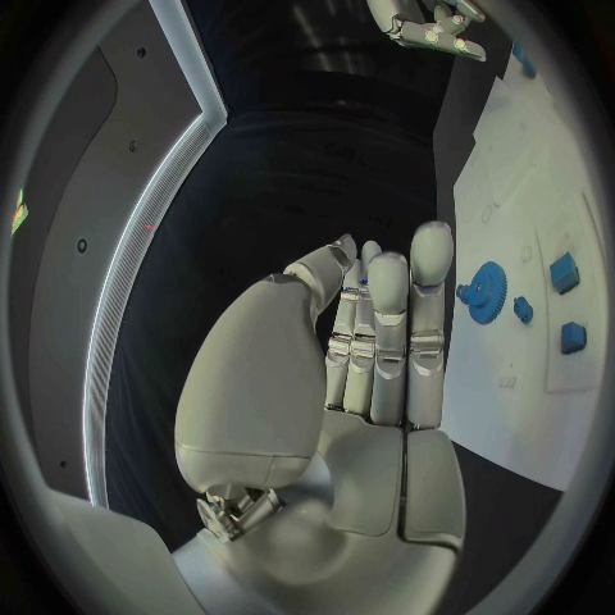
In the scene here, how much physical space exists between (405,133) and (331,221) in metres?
0.752

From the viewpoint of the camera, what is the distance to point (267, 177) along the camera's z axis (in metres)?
0.909

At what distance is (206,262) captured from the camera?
0.861 meters

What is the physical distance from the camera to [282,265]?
0.737 meters

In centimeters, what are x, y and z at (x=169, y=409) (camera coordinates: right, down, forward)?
(-70.3, 40.3, 65.2)

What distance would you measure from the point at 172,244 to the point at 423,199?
157.6cm

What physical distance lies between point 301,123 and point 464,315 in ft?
4.541

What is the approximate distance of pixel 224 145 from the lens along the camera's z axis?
1.205 m

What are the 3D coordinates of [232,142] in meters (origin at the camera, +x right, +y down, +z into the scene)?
(-0.674, -1.145, 1.170)

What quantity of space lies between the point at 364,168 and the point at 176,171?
1.685m

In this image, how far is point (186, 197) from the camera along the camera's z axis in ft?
3.713

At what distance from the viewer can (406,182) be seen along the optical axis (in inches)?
27.86

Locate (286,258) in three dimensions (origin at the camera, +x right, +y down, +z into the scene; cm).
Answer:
(-10.5, -17.4, 74.2)

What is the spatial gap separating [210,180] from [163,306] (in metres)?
0.830

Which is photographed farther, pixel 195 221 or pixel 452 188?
pixel 195 221

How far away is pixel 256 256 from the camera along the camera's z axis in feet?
2.569

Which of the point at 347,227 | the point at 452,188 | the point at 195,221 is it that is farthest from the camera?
the point at 195,221

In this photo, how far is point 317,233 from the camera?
2.422ft

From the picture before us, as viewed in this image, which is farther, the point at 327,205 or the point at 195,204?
the point at 195,204

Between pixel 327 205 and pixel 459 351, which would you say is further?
pixel 327 205

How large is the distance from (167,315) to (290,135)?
4.031ft

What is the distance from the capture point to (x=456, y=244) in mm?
238

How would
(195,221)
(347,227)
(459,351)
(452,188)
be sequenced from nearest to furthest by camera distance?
(459,351) < (452,188) < (347,227) < (195,221)
